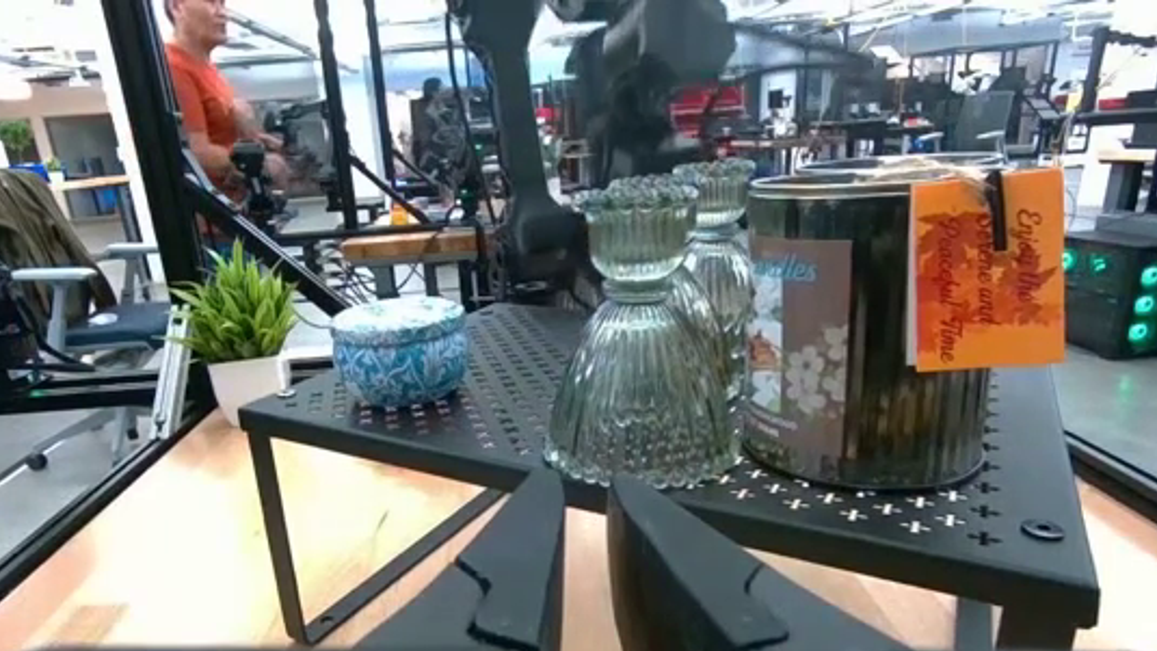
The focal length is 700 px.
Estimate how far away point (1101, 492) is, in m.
0.483
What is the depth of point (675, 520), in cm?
8.7
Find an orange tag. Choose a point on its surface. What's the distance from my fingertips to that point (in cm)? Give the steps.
Where the fingertips would meet: at (595, 511), depth ~ 10.9 cm
Orange tag: at (974, 273), depth ~ 18.1 cm
Ahead = object depth - fingertip depth = 18.1 - 10.9 = 7.2 cm
Right of the fingertips ~ 10.6 cm
Down from the fingertips ~ -4.9 cm
Straight-line distance = sqrt(ahead**2 + right**2 + down**2) = sqrt(7.2**2 + 10.6**2 + (-4.9)**2) = 13.7 cm
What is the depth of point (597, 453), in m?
0.235
